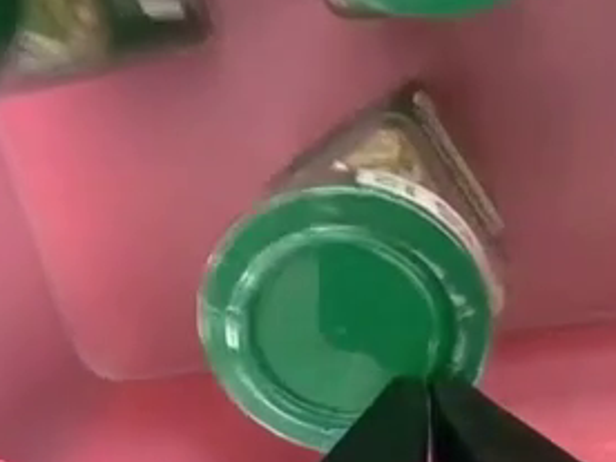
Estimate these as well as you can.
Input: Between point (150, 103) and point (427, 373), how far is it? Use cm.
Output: Just about 14.4 cm.
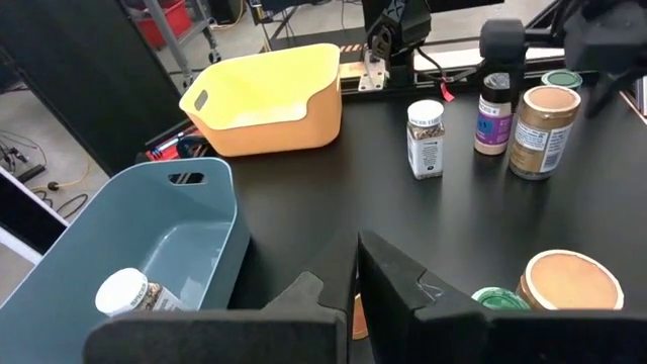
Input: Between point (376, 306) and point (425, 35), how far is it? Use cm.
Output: Just about 59.7 cm.
